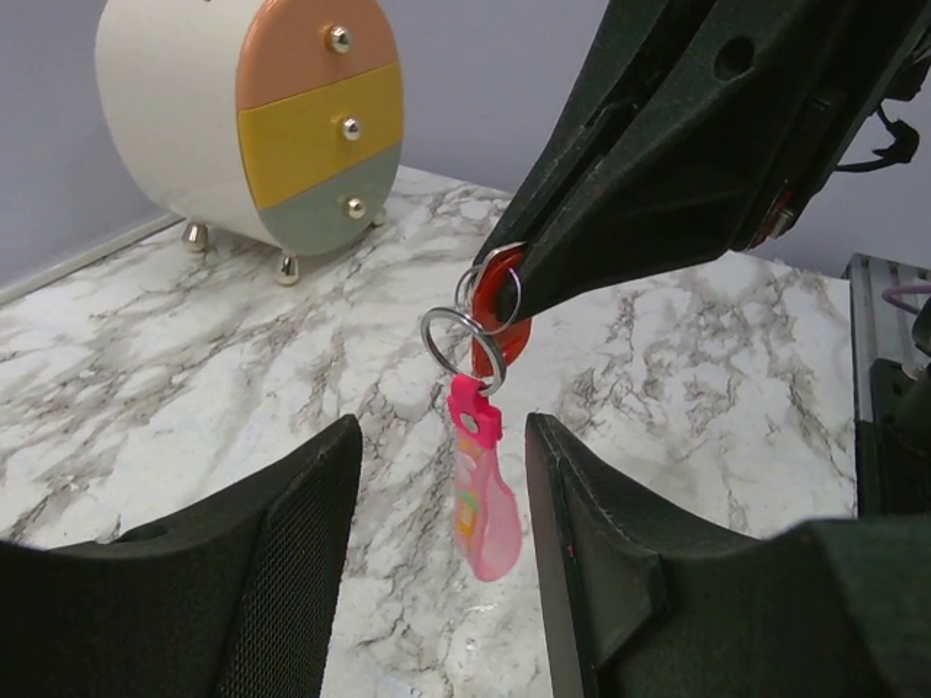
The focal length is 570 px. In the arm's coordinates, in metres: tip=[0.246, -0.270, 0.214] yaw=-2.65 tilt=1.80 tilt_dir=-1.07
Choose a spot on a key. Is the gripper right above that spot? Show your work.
Key: pixel (511, 338)
Going straight down, the gripper lands: below the image
Offset right in the image ~ 0.019 m
Offset up in the image ~ 0.027 m
Image right, in the arm's axes = (cos(yaw), sin(yaw)) = (cos(-2.65), sin(-2.65)) = (-0.882, -0.472)
Image up, in the arm's axes = (-sin(yaw), cos(yaw)) = (0.472, -0.882)
Move = offset right * image right + offset up * image up = 0.019 * (-0.882, -0.472) + 0.027 * (0.472, -0.882) = (-0.004, -0.033) m
Goal = tip + move = (0.246, -0.270) + (-0.004, -0.033) = (0.242, -0.303) m
Length of the move = sqrt((-0.004)**2 + (-0.033)**2) = 0.033 m
Lined up (within 0.02 m)? 0.033 >= 0.02, so no
